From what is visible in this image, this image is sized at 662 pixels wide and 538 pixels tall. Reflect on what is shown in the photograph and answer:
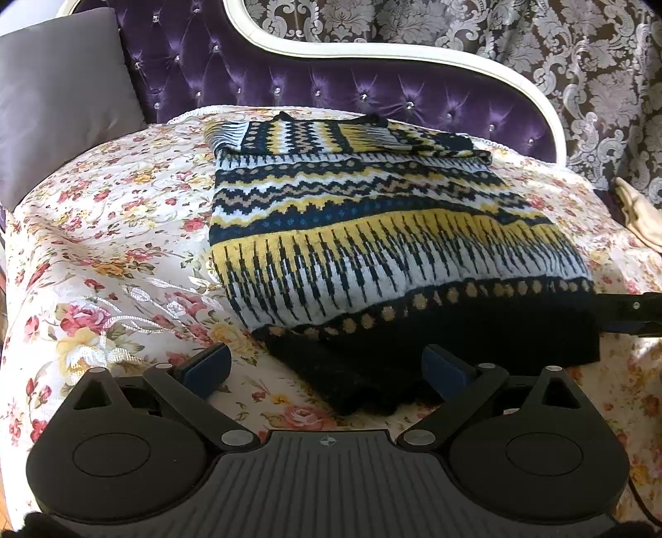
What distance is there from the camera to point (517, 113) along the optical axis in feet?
1.633

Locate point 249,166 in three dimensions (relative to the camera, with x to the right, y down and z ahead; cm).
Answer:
(-8.9, -12.7, 33.0)

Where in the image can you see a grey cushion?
(58, 91)

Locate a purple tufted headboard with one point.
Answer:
(372, 89)

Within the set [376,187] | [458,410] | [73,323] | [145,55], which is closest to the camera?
[458,410]

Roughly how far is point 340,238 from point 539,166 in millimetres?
556

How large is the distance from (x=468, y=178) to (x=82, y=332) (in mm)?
428

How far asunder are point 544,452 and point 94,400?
0.121 metres

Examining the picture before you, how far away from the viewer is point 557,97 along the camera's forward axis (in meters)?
0.482

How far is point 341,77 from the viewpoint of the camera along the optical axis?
1.806ft

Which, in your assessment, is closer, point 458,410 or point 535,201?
point 458,410

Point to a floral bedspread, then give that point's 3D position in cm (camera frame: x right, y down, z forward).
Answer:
(104, 232), at (-21.2, -4.3, 23.6)

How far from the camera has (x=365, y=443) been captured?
60 millimetres

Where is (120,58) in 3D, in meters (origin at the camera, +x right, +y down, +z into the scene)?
(-0.424, -0.447, 0.402)

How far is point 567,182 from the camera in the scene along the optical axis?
1.627ft

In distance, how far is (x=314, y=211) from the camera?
260 millimetres

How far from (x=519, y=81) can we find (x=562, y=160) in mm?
223

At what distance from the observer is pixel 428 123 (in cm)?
55.7

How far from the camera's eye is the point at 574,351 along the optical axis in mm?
190

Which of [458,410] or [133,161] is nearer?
[458,410]
